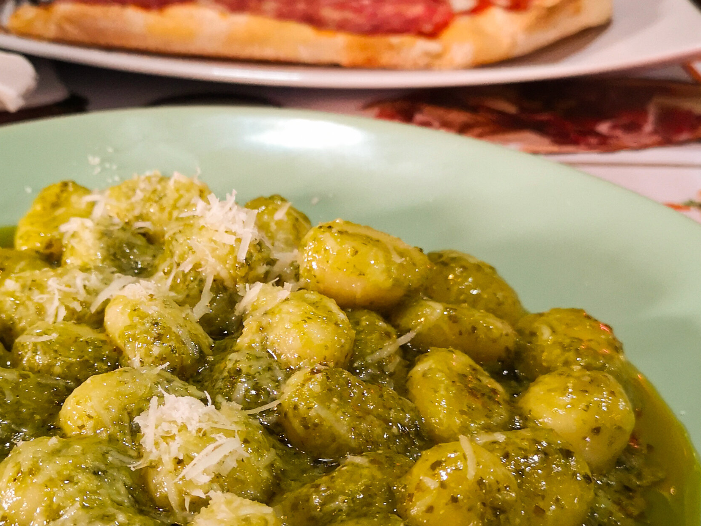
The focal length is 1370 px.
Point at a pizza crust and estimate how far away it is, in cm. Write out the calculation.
Position in the image: (329, 45)
Edges: (12, 32), (608, 20)
Span in the image = √((608 - 12)² + (32 - 20)²) = 596 px
Physical span ≈ 19.2 cm
Distance from the camera = focal length · physical span / span in the image = 1370 · 19.2 / 596 = 44.1 cm
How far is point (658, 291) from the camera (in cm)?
34.1
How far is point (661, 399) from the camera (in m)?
0.322
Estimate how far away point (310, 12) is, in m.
0.453
